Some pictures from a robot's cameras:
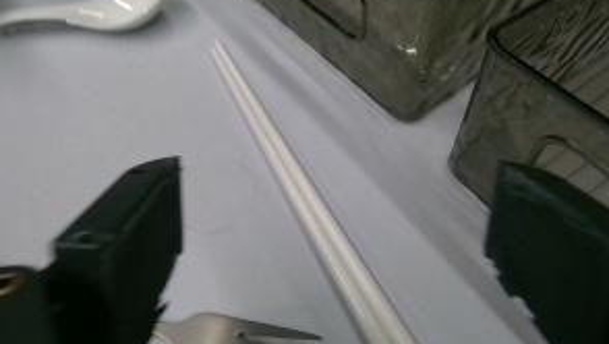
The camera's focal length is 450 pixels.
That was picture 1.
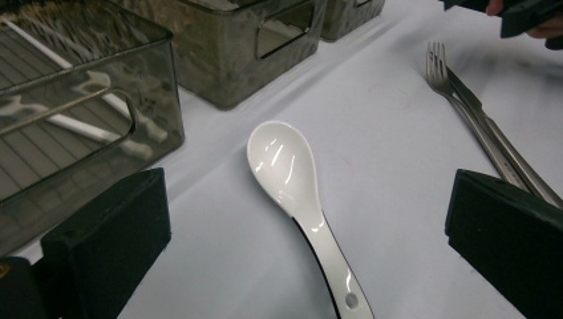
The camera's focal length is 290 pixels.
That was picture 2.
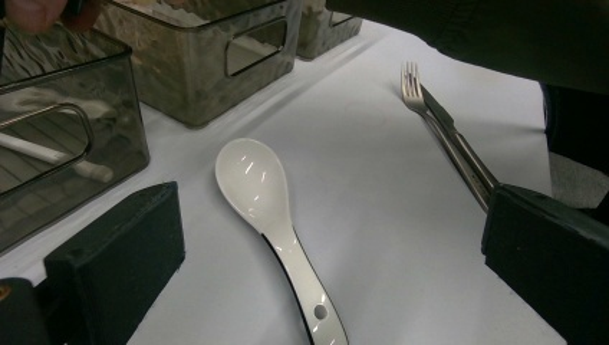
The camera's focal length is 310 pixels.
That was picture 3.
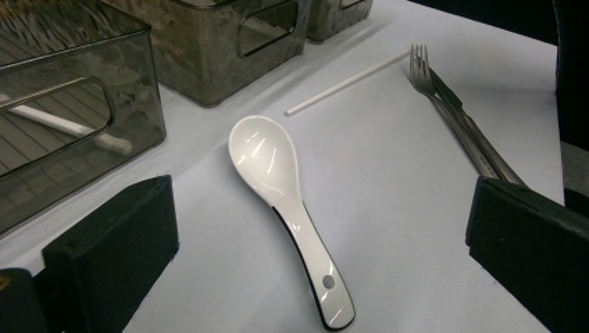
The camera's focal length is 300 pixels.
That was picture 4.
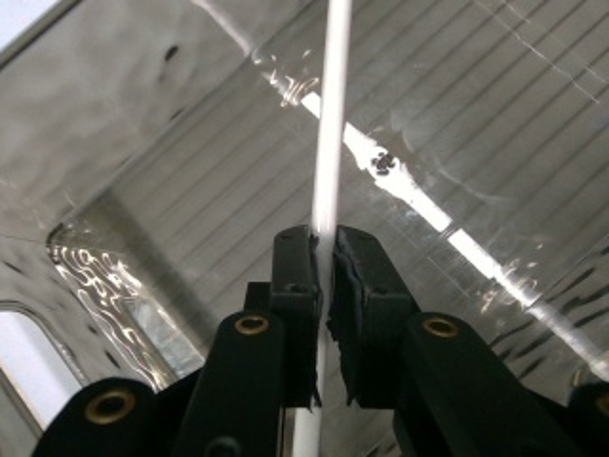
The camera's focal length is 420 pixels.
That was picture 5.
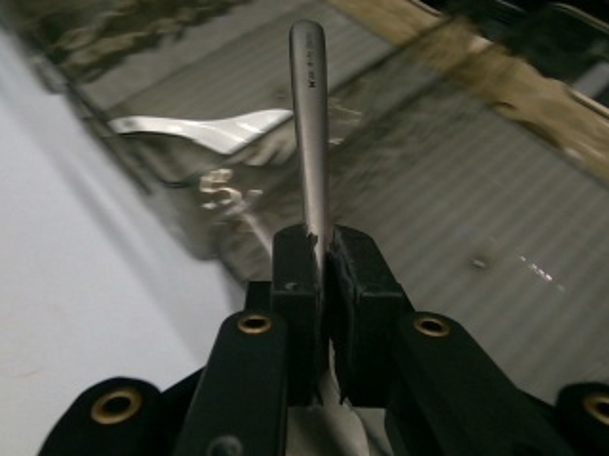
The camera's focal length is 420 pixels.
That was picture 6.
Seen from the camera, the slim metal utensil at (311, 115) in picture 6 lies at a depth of 4.5 inches.
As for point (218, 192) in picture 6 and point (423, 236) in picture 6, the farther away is point (423, 236) in picture 6.
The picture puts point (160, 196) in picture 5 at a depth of 6.7 inches.
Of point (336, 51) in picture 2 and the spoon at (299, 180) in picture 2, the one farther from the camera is point (336, 51) in picture 2.
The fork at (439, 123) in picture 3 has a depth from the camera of 11.8 inches.
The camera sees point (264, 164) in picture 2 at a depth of 7.6 inches.
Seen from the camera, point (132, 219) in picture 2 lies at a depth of 2.6 inches.
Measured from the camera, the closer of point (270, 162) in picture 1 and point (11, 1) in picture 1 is point (270, 162) in picture 1.
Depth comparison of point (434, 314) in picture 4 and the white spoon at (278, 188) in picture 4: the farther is the white spoon at (278, 188) in picture 4.
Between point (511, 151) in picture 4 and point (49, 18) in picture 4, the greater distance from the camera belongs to point (511, 151) in picture 4.
